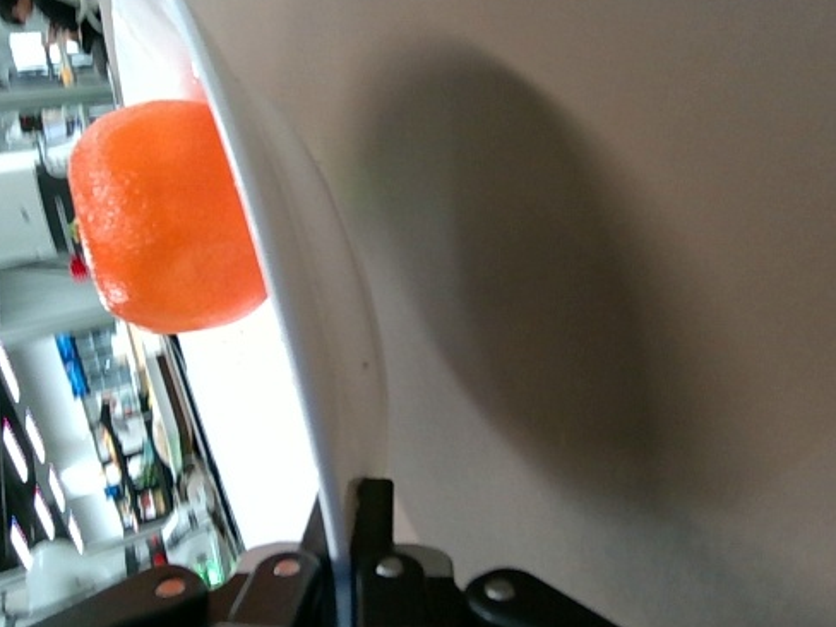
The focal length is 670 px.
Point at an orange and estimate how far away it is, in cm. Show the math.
Pixel: (168, 249)
Endpoints: (130, 107), (192, 330)
Apparent span = sqrt((192 - 130)^2 + (330 - 107)^2) = 231 px
Physical span ≈ 6.3 cm
Depth = focal length * physical span / apparent span = 670 * 6.3 / 231 = 18.3 cm
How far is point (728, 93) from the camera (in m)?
0.111
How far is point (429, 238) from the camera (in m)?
0.221
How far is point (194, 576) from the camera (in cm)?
11.6
